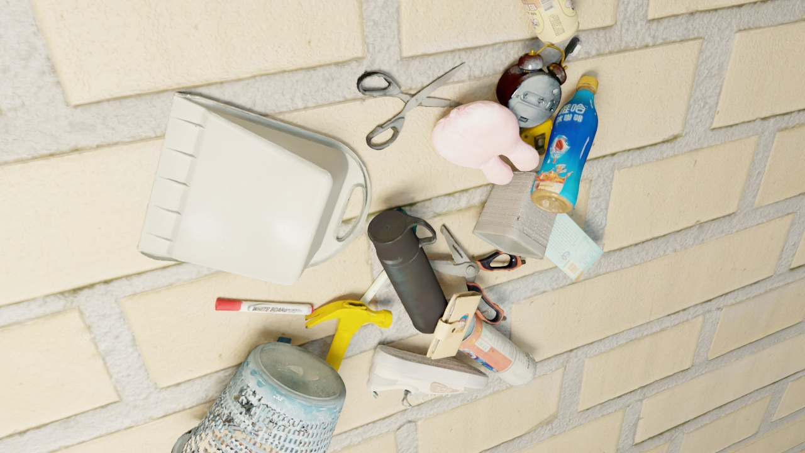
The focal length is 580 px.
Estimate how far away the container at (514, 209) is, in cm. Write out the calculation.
Edges: (534, 172), (499, 250)
True size parallel to the image plane ≈ 13.3 cm
Apparent size = √((534 - 499)² + (250 - 172)²) = 85 px
Distance = focal length · true size / apparent size = 580 · 13.3 / 85 = 90.8 cm
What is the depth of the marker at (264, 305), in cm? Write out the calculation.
Edges: (214, 303), (313, 309)
True size parallel to the image plane ≈ 14.5 cm
Apparent size = √((313 - 214)² + (309 - 303)²) = 99 px
Distance = focal length · true size / apparent size = 580 · 14.5 / 99 = 84.9 cm
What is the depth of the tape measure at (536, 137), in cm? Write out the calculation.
Edges: (542, 122), (542, 155)
True size parallel to the image plane ≈ 5.1 cm
Apparent size = 155 - 122 = 33 px
Distance = focal length · true size / apparent size = 580 · 5.1 / 33 = 89.6 cm
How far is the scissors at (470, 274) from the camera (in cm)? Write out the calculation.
Edges: (440, 228), (524, 264)
True size parallel to the image plane ≈ 15.2 cm
Apparent size = √((524 - 440)² + (264 - 228)²) = 91 px
Distance = focal length · true size / apparent size = 580 · 15.2 / 91 = 96.9 cm
